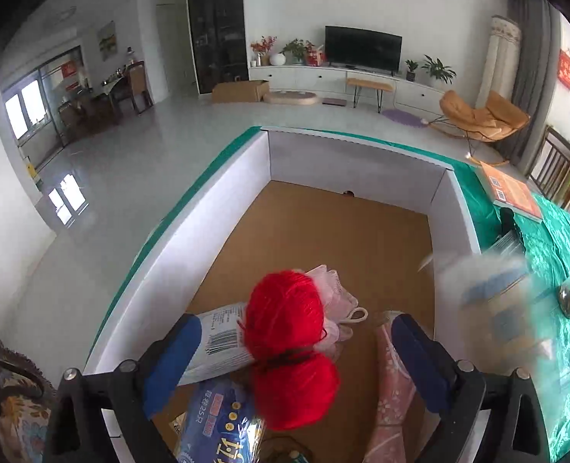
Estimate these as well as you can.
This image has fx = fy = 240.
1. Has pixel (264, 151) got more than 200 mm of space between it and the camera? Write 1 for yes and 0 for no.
1
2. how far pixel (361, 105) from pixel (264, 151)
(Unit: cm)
251.9 cm
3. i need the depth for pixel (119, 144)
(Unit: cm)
224.2 cm
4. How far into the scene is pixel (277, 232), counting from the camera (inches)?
13.5 in
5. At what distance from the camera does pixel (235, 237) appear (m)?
0.339 m
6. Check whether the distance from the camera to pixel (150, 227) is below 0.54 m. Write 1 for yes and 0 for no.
0
